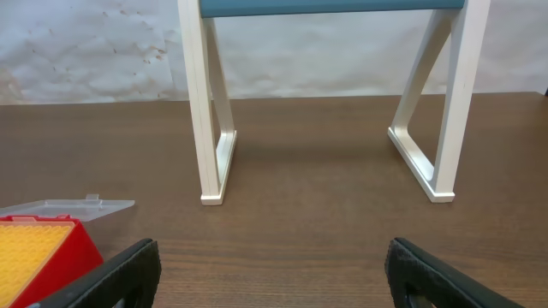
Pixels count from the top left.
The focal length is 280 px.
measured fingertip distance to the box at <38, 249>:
25 cm.
